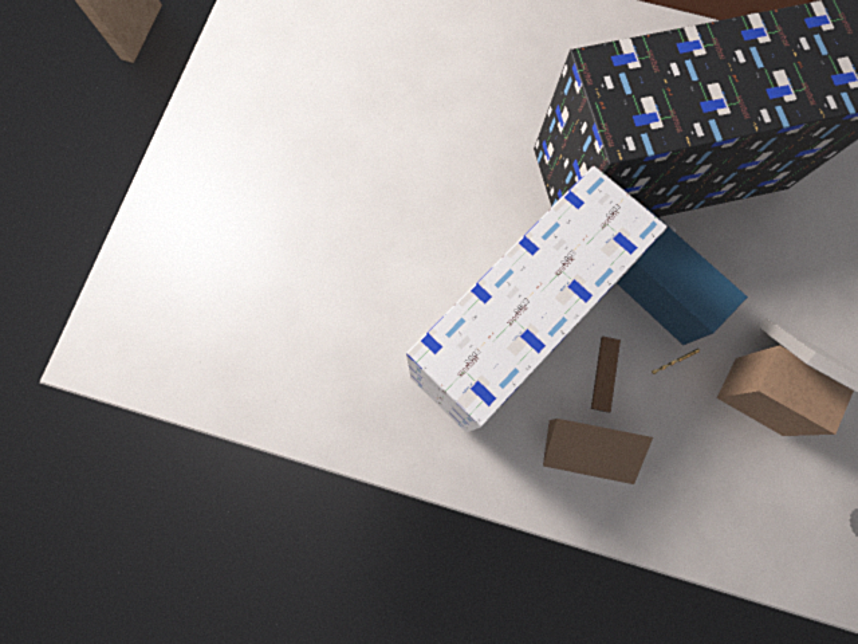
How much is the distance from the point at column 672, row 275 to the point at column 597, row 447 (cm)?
17

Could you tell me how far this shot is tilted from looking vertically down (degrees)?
13

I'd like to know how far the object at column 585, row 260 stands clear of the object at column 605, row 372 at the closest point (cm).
3

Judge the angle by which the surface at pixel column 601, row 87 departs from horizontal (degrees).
0

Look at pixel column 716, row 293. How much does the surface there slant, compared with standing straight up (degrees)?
90

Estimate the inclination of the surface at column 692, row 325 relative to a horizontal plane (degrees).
89

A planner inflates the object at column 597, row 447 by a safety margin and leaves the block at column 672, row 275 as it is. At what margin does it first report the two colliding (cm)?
11

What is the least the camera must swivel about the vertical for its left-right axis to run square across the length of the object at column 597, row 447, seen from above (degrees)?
81

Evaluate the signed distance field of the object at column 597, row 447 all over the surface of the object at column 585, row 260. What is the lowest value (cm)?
5

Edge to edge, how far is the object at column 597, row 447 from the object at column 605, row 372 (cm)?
2

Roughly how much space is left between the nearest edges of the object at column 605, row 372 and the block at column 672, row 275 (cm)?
4

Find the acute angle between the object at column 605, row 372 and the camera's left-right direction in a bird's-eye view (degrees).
78

